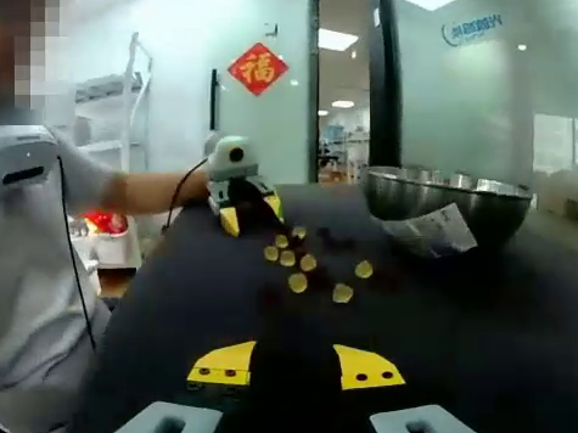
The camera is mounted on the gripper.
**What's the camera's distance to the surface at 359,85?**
Close to 184.0 centimetres.

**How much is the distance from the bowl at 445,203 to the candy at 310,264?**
Around 13.1 centimetres, point to point.

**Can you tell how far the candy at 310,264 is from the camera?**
Somewhere near 23.5 centimetres.

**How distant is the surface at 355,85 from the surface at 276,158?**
Close to 88.9 centimetres.

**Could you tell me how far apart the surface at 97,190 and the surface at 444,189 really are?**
It's about 52.8 centimetres.

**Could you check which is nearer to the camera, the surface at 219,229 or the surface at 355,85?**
The surface at 219,229, I think.

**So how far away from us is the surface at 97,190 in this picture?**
The camera is 38.7 centimetres from the surface at 97,190.

